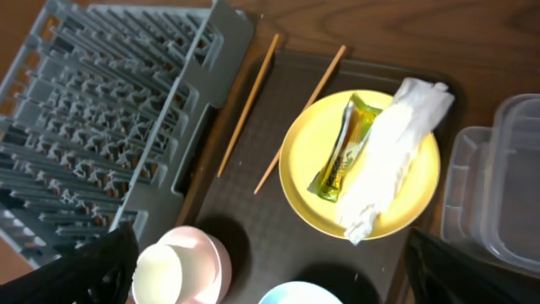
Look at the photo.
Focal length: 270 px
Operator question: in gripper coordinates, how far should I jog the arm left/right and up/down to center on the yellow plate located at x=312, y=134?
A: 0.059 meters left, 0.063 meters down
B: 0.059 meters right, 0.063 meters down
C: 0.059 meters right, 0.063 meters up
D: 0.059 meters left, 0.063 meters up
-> B
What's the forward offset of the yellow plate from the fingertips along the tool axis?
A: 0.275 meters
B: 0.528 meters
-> A
